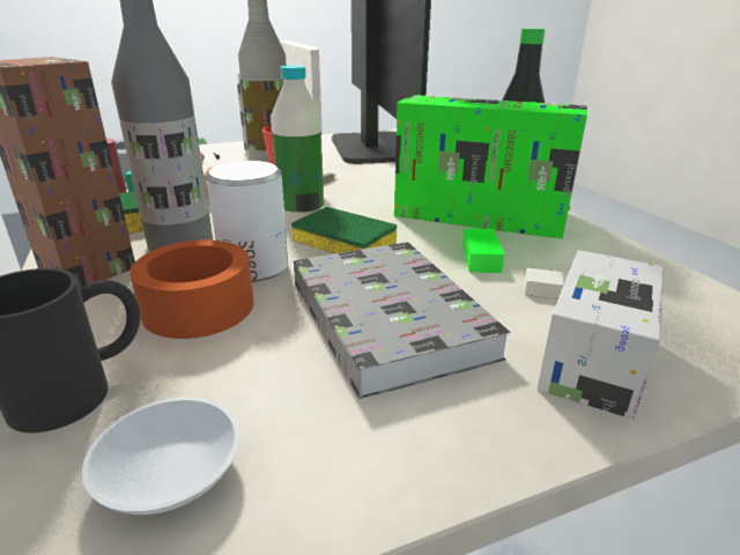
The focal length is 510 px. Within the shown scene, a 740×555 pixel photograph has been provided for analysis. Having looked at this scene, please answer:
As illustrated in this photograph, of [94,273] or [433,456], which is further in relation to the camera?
[94,273]

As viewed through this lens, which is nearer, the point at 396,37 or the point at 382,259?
the point at 382,259

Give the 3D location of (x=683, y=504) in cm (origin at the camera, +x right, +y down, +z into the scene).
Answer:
(85.0, 61.5, 137.8)

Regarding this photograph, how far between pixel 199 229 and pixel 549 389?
0.414 metres

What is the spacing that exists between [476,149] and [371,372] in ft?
1.188

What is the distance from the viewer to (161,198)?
550mm

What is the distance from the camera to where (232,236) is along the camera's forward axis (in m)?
0.505

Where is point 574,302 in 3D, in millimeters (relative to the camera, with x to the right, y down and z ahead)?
(147, 18, 366)

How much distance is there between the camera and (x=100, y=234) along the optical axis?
0.515 meters

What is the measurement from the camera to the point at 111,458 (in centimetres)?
31.0

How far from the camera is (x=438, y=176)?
0.653 meters

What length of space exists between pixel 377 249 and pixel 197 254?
0.183m

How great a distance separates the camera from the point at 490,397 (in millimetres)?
377

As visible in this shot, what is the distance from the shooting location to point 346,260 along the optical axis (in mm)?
515

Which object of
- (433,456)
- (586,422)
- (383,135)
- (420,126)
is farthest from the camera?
(383,135)

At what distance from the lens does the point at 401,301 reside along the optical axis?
1.460 ft

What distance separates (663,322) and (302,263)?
34.5cm

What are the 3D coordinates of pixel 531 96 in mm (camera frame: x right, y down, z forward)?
(213, -239, 674)

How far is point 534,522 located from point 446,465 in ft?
0.203

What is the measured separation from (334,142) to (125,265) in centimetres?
59.2

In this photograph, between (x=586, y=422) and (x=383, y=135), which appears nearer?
(x=586, y=422)

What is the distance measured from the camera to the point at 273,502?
29.6 centimetres

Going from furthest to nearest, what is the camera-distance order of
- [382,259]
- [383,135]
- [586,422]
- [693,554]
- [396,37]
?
[693,554]
[383,135]
[396,37]
[382,259]
[586,422]
